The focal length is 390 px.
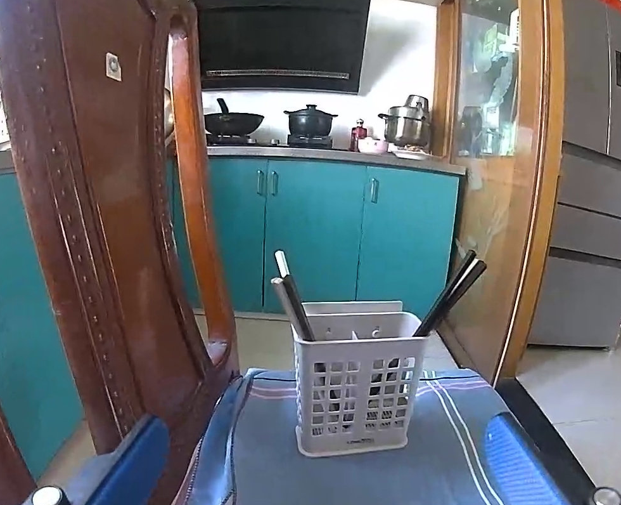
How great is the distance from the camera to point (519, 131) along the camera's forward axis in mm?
1189

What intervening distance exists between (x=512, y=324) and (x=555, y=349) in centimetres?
83.8

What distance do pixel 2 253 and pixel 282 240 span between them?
3.969 ft

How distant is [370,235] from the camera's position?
1.72 metres

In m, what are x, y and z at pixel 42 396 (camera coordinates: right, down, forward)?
(-0.657, 0.320, 0.735)

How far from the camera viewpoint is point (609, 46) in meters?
1.30

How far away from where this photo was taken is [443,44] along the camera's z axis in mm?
1905

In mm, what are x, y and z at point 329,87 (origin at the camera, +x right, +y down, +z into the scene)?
(96, -898, 1978)

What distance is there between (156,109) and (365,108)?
1.91 metres

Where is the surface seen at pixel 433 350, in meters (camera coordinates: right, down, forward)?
(0.554, 0.432, 1.657)

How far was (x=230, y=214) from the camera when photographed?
1671 mm

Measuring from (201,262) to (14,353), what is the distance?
0.59 metres

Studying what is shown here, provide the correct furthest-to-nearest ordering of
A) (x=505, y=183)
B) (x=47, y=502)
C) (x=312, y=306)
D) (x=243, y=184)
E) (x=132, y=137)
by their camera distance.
(x=243, y=184)
(x=505, y=183)
(x=312, y=306)
(x=132, y=137)
(x=47, y=502)

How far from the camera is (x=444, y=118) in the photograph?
196.0cm

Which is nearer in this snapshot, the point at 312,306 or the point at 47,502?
the point at 47,502

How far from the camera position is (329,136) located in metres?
2.06

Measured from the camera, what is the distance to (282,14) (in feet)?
5.49

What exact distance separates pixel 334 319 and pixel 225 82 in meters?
1.88

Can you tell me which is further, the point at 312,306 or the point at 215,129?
the point at 215,129

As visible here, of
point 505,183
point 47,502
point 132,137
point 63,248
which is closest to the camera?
point 47,502

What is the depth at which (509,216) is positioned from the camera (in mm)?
1262

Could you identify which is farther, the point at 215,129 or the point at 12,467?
the point at 215,129

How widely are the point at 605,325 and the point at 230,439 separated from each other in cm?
209.3
